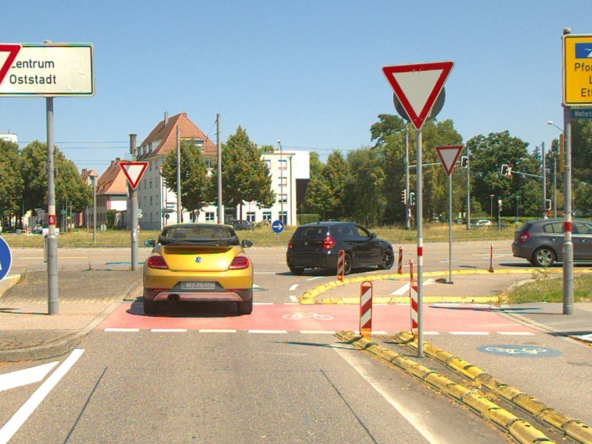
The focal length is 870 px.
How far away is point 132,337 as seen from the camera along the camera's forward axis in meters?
11.2

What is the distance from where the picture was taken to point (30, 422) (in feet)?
21.2

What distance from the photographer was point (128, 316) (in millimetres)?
13677

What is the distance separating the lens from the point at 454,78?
33.2ft

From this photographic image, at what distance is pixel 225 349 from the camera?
33.8 feet

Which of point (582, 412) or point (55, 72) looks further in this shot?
point (55, 72)

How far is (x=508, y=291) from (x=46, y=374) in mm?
11887

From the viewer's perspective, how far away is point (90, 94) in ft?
45.3

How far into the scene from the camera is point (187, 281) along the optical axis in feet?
43.2

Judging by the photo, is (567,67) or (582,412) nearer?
(582,412)

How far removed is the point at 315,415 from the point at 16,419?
91.3 inches

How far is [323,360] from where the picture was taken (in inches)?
389

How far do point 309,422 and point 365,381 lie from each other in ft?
5.94

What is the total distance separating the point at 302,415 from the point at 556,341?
18.9 feet

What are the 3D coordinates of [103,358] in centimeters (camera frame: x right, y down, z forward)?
(-213, 144, 949)

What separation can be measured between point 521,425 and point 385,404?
1.28m

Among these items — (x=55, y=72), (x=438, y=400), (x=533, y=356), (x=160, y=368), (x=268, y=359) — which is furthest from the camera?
(x=55, y=72)

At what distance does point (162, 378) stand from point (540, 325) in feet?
22.8

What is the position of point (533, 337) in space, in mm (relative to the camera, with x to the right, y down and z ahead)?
(3198, 1481, 11983)

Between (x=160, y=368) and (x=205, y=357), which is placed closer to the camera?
(x=160, y=368)

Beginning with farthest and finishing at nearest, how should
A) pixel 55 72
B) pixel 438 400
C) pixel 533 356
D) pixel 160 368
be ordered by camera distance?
1. pixel 55 72
2. pixel 533 356
3. pixel 160 368
4. pixel 438 400

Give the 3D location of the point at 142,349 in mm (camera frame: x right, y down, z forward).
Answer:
(-1825, 1440, 10204)

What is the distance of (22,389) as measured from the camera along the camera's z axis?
302 inches
